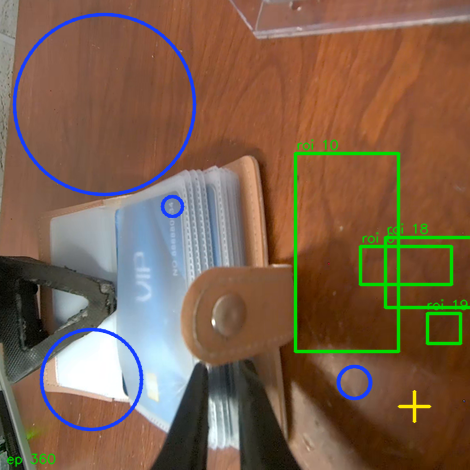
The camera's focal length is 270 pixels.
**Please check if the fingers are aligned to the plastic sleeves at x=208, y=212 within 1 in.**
no

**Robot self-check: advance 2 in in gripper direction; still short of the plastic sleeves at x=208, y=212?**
no

